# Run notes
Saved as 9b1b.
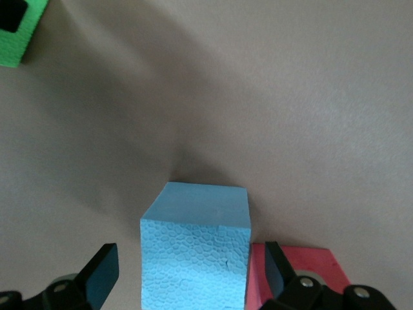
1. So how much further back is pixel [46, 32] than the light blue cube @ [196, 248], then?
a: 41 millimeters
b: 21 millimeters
a
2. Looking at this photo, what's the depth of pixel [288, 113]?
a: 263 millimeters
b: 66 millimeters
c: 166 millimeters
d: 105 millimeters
c
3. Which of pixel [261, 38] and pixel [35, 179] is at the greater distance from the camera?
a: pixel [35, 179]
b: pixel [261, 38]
a
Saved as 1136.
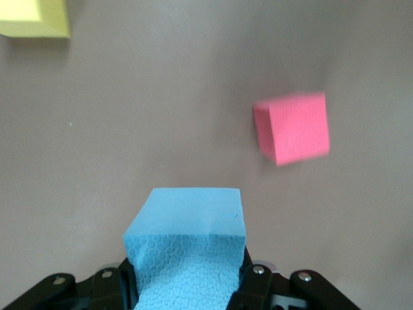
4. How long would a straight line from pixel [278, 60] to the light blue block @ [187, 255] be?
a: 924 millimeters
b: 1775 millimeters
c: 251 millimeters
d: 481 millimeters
c
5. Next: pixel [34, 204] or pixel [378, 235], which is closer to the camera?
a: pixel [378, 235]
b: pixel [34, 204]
b
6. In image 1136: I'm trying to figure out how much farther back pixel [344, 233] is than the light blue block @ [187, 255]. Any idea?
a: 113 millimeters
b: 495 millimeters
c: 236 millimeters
c
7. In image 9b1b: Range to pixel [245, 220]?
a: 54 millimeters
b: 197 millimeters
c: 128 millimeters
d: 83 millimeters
c
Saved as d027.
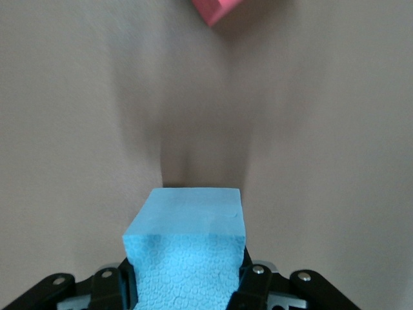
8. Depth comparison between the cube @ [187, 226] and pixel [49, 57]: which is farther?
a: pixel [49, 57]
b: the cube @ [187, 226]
a
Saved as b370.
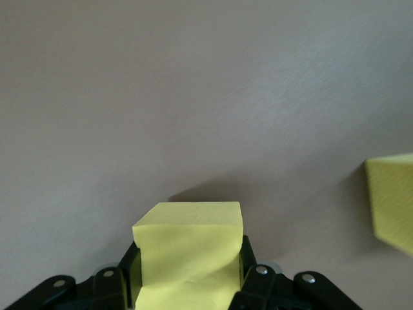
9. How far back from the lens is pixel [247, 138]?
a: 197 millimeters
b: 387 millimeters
a
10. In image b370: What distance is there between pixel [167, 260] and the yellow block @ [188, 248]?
13 millimeters
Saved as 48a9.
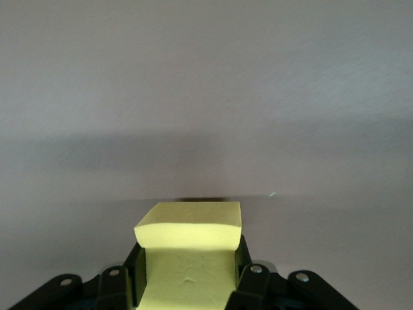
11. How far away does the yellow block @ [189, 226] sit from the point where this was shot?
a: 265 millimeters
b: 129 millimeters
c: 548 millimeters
b
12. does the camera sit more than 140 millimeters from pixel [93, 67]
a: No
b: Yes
b
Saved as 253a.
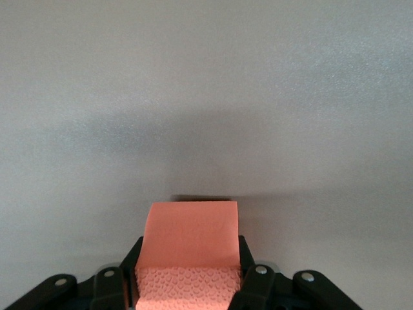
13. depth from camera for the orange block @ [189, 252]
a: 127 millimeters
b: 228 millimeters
a
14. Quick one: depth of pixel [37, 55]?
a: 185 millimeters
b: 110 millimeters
a
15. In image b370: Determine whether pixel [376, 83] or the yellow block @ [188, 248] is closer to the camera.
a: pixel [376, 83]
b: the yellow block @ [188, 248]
b
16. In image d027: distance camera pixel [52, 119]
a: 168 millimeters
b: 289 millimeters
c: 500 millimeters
a
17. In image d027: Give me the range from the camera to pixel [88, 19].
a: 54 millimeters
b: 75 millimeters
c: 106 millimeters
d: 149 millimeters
d
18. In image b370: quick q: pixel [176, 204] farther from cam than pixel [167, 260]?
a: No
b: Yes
b
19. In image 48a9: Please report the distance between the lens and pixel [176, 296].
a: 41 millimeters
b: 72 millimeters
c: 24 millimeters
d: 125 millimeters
d
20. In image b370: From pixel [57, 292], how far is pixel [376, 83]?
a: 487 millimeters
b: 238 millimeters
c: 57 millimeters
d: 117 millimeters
b
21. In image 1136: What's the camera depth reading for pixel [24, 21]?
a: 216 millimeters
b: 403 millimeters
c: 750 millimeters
a
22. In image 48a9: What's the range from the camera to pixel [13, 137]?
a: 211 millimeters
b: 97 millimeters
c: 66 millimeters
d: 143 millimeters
a
